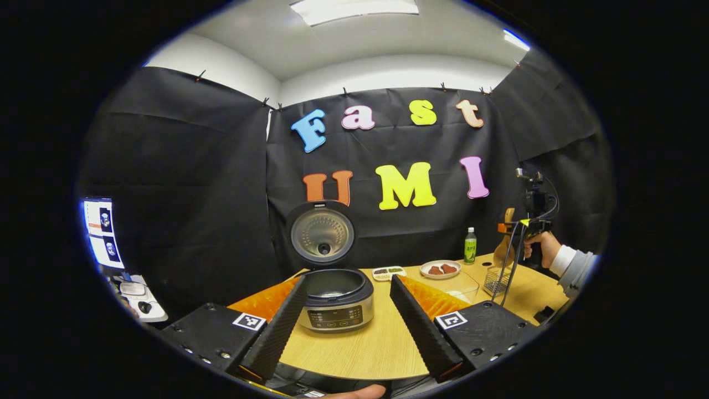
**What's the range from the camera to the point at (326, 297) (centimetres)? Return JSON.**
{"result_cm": 34.2}

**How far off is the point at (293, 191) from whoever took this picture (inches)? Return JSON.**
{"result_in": 42.4}

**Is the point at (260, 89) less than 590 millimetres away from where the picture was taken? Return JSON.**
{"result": false}

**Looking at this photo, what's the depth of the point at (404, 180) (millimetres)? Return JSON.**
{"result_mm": 1014}

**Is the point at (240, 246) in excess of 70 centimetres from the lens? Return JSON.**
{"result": true}

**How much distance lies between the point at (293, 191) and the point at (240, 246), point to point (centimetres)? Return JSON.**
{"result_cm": 51.7}

